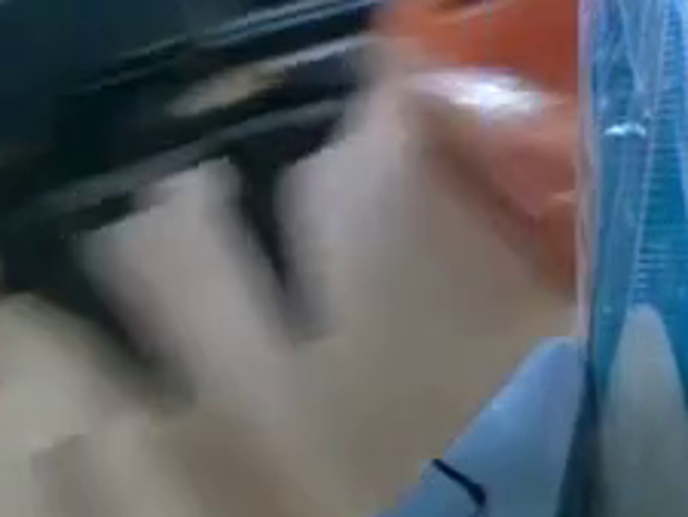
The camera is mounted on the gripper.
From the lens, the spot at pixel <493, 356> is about 19 inches away.
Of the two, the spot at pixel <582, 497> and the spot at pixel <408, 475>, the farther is the spot at pixel <408, 475>.
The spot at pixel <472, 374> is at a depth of 19 inches.
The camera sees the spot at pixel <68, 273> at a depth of 13 inches.
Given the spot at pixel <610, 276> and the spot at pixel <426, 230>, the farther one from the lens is the spot at pixel <426, 230>.
